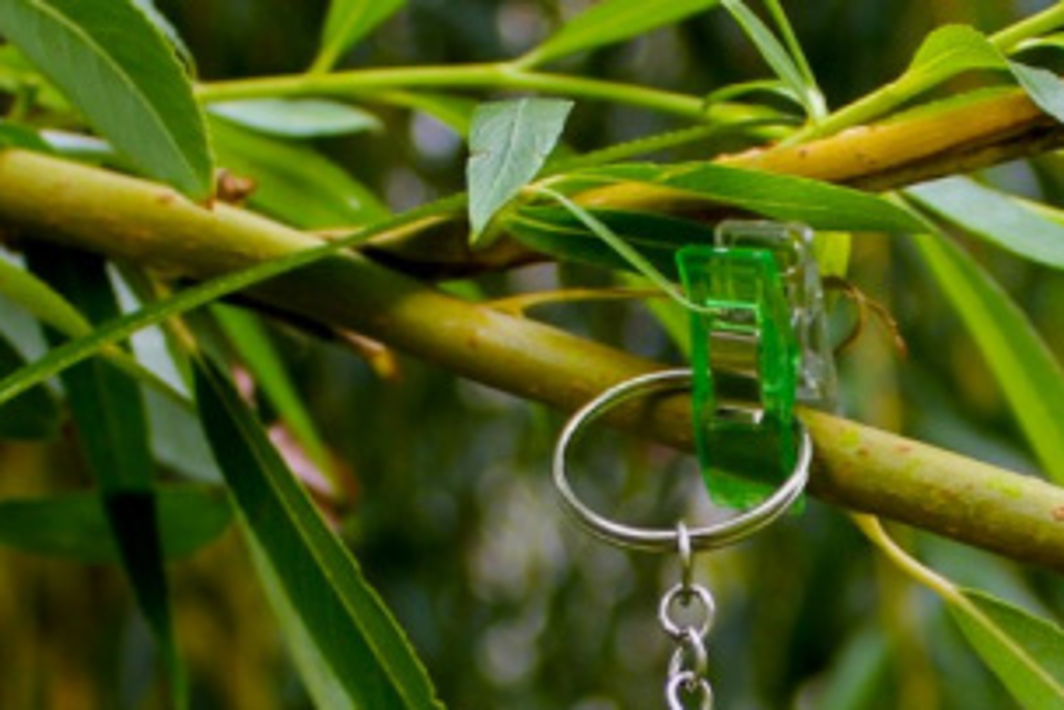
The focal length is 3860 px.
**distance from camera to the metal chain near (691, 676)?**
roughly 47.6 cm

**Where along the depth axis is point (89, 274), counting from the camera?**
roughly 53.0 cm

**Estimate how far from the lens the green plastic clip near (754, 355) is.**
roughly 47.0 cm

